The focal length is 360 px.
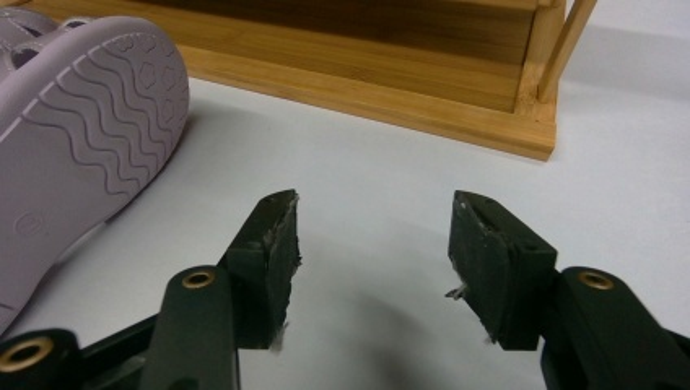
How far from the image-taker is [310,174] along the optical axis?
0.172 metres

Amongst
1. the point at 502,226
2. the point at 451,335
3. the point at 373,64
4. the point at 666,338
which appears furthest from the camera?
the point at 373,64

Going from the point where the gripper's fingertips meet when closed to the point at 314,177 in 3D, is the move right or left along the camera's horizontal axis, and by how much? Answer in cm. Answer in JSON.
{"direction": "left", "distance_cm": 2.3}

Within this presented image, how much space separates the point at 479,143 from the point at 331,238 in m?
0.092

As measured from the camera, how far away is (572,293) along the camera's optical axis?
0.063 metres

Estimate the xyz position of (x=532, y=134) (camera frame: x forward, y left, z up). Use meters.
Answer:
(0.171, -0.092, 0.030)

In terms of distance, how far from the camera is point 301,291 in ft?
0.434

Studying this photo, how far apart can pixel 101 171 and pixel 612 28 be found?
0.338 meters

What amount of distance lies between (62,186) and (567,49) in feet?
0.717

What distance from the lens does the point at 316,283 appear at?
13.4 centimetres

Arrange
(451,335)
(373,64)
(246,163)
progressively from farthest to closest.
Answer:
(373,64) > (246,163) > (451,335)

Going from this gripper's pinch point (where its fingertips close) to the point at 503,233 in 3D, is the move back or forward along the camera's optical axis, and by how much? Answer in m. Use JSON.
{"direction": "back", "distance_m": 0.037}

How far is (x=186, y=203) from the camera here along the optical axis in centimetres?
16.2

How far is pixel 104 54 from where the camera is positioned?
128 mm

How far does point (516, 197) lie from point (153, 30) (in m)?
0.174

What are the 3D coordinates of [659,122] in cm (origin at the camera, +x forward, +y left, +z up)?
(18.8, -16.9, 3.9)

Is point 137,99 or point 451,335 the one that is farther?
point 137,99

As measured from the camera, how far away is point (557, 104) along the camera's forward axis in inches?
7.95

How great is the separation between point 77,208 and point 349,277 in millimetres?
106

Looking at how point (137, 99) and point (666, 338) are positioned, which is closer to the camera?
point (666, 338)

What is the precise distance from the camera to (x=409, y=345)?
118mm

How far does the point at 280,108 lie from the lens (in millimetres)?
209

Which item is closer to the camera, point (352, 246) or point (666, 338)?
point (666, 338)

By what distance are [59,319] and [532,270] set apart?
0.156m

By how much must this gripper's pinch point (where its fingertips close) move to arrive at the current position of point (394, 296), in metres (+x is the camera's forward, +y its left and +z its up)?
(0.017, -0.010, -0.031)

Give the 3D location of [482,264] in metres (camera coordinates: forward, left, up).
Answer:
(0.082, -0.032, -0.016)

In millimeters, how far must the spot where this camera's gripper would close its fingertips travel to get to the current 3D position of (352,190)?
53
